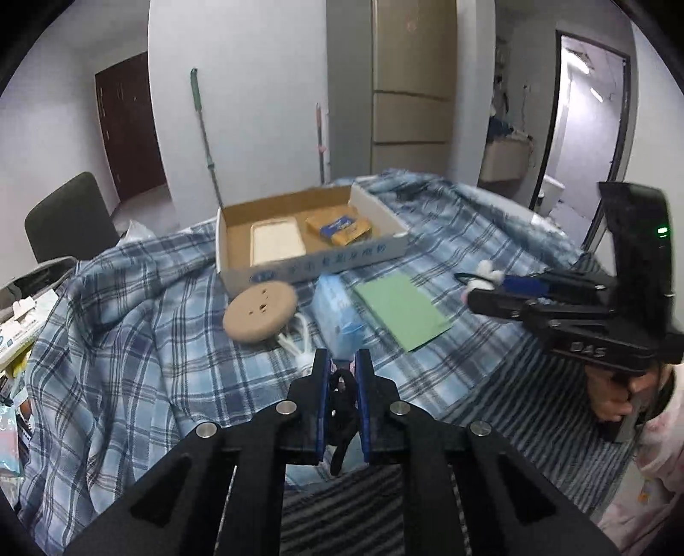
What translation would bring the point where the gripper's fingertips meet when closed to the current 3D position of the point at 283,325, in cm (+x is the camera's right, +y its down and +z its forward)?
(-5.2, -0.2, 10.1)

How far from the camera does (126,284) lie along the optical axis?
0.24 metres

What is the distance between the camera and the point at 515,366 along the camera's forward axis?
0.618 ft

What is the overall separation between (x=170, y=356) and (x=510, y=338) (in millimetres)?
358

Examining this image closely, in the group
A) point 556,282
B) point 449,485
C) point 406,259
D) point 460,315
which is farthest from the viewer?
point 406,259

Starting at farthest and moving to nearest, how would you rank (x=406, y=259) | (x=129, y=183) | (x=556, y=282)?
(x=129, y=183) → (x=406, y=259) → (x=556, y=282)

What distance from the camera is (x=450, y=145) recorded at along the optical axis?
1209mm

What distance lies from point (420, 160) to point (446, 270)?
1.09m

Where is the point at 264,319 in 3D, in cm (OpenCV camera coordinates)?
(-7.0, 2.8, 22.9)

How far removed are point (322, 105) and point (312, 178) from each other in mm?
453

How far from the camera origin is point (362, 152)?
1.14 m

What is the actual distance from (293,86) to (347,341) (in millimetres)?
1433

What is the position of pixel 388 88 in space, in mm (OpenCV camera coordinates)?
(197, -847, 863)

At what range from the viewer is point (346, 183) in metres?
0.56

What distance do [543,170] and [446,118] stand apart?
5.120ft

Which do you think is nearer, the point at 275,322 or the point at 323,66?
the point at 275,322

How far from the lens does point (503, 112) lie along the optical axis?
179.4 centimetres

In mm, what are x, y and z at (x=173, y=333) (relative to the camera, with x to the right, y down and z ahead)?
(-183, 49, 241)

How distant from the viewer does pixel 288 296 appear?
9.79 inches

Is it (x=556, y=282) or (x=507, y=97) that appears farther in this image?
(x=507, y=97)

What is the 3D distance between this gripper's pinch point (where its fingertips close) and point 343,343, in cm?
8.1

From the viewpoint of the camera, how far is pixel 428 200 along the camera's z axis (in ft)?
1.53

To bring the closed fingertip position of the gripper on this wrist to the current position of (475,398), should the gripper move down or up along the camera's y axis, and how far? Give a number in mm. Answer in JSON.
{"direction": "down", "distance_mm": 50}

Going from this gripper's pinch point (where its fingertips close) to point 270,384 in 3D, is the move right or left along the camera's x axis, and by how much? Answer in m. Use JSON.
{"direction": "left", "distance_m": 0.061}

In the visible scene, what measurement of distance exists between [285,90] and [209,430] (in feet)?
4.92

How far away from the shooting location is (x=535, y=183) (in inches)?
73.52

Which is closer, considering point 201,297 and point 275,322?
point 275,322
